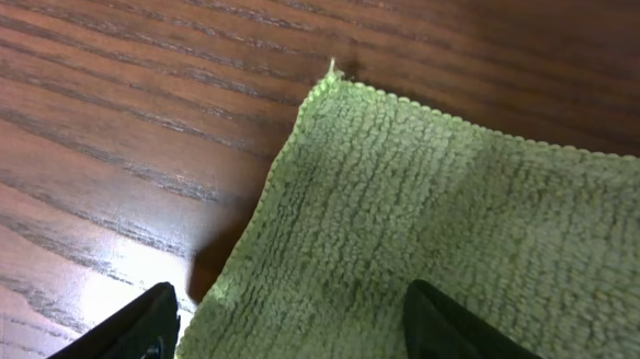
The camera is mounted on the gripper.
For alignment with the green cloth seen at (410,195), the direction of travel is right.
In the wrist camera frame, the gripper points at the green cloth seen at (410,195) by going up.
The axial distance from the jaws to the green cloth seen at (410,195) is 1.3 centimeters.
